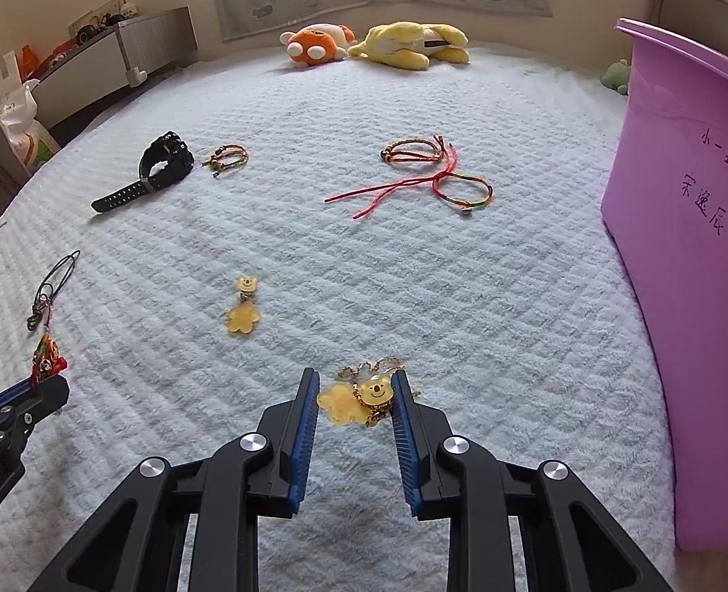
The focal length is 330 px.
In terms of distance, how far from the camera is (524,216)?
238mm

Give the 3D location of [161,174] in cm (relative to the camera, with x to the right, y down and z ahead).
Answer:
(-21.2, -13.1, 28.6)

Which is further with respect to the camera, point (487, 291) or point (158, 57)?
point (158, 57)

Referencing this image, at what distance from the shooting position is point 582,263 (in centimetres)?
20.5

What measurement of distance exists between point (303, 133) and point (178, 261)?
0.701 ft

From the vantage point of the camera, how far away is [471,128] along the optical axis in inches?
13.56

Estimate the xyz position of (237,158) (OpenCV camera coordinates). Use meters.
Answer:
(-0.137, -0.152, 0.322)

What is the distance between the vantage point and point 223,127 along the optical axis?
38.5cm

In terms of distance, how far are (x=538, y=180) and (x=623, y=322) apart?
0.544 feet

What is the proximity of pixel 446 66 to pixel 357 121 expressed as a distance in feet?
1.23

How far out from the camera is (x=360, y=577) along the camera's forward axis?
0.330ft

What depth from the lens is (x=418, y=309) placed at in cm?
18.4

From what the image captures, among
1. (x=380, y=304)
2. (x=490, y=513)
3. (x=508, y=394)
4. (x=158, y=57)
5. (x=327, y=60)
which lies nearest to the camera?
(x=490, y=513)

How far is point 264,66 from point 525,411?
0.86 meters

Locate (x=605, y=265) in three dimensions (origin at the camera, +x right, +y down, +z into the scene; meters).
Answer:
(0.185, -0.025, 0.204)

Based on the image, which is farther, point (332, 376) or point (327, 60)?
point (327, 60)

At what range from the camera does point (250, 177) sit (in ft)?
0.94

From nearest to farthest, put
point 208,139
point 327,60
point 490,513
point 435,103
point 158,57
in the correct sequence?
point 490,513
point 208,139
point 435,103
point 327,60
point 158,57

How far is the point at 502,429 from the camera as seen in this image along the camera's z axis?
139mm

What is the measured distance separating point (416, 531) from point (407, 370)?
0.259 feet

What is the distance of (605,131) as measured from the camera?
0.39m

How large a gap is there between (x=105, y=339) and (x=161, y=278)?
62 mm
